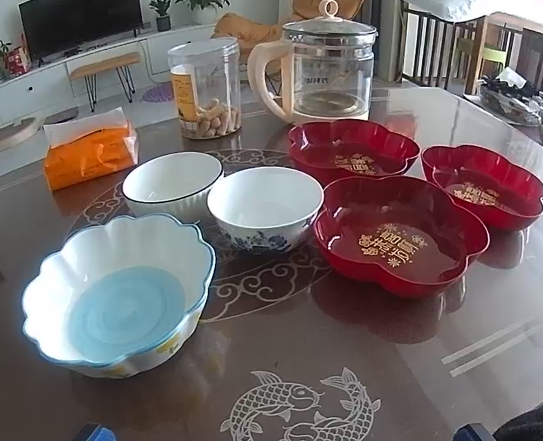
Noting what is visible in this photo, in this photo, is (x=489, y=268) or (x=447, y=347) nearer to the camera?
(x=447, y=347)

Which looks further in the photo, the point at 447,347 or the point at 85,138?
the point at 85,138

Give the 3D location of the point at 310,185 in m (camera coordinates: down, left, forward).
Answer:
(-0.037, -0.040, 0.412)

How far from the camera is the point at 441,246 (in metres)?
0.399

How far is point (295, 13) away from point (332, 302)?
2560 millimetres

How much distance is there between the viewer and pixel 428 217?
16.99 inches

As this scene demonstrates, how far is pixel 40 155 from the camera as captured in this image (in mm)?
2047

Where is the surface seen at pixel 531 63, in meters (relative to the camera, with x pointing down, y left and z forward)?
(-1.523, -2.185, 2.737)

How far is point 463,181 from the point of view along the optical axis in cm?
51.7

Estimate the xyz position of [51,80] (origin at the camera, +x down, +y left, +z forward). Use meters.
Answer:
(-1.098, 1.551, 2.423)

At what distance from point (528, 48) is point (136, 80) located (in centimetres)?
318.4

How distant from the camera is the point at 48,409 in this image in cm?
26.7

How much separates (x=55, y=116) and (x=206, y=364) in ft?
9.190

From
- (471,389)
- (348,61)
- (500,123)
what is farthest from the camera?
(500,123)

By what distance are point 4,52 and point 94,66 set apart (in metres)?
0.785

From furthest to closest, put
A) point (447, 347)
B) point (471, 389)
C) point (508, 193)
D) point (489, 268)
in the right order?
point (508, 193) > point (489, 268) > point (447, 347) > point (471, 389)

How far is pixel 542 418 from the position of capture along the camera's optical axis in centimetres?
22.5

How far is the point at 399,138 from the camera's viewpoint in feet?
1.792

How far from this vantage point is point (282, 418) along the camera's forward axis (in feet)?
0.850

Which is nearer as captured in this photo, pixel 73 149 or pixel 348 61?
pixel 73 149

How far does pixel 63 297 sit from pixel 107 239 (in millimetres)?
74

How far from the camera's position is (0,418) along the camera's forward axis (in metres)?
0.256

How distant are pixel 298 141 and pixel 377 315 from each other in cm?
30.1
